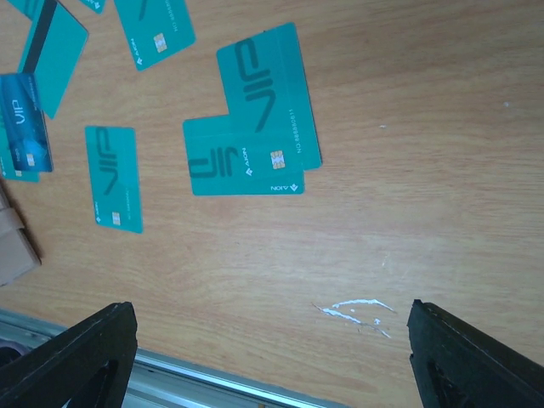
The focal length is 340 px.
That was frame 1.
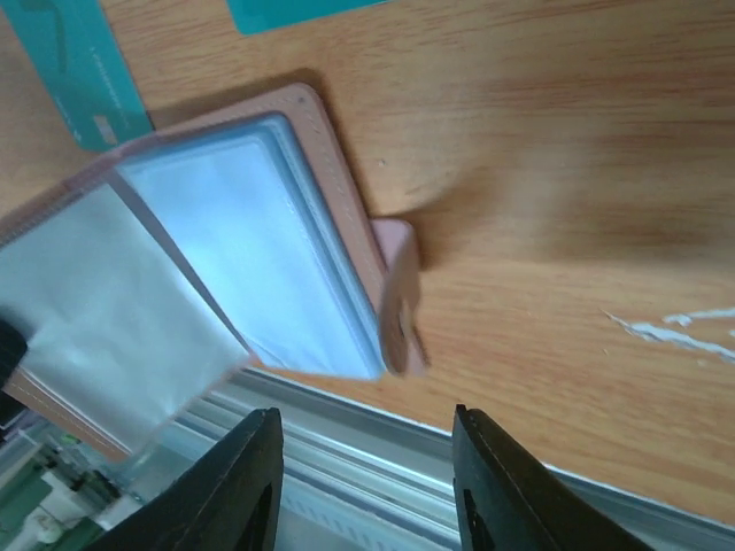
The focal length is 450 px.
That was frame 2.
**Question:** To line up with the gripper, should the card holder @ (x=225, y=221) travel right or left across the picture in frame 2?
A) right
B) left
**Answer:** A) right

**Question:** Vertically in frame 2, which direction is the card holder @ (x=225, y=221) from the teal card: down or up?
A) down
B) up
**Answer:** A) down

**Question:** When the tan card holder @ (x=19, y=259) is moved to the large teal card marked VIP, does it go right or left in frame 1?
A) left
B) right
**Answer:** B) right

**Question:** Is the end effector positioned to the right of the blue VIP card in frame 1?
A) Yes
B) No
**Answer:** A) Yes

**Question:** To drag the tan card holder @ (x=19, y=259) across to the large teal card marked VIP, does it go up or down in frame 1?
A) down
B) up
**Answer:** B) up

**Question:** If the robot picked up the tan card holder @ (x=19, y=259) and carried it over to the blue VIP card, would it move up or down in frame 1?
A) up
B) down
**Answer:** A) up

